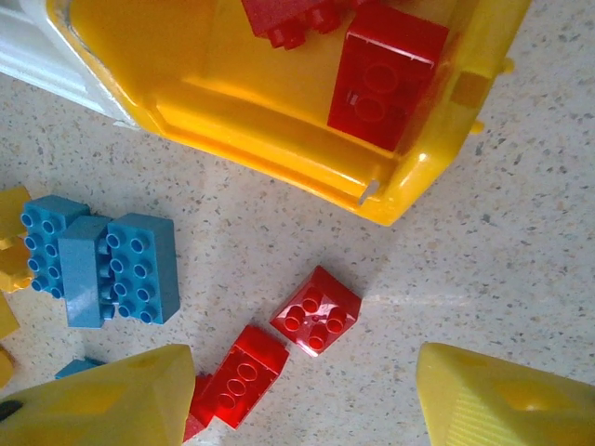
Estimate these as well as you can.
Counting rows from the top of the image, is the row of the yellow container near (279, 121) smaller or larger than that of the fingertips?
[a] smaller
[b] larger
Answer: a
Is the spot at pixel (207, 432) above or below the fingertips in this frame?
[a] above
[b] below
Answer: b
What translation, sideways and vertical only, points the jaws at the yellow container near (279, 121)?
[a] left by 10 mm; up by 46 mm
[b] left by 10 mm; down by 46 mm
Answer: a
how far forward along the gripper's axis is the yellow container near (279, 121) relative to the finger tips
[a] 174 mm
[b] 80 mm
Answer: b
